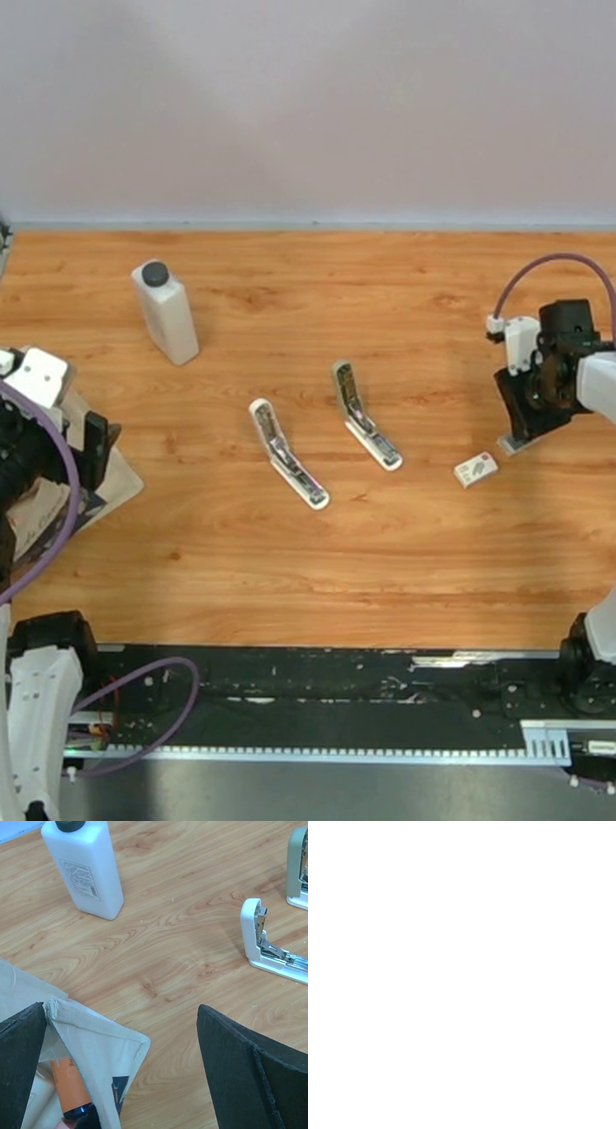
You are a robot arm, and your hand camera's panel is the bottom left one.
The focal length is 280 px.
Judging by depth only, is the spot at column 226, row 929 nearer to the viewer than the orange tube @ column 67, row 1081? no
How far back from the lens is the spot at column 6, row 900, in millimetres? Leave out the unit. 482
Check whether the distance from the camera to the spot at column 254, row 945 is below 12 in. no
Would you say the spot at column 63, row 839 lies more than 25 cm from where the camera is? yes
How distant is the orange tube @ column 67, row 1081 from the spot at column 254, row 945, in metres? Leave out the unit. 0.287
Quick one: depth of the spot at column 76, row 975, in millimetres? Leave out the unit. 422
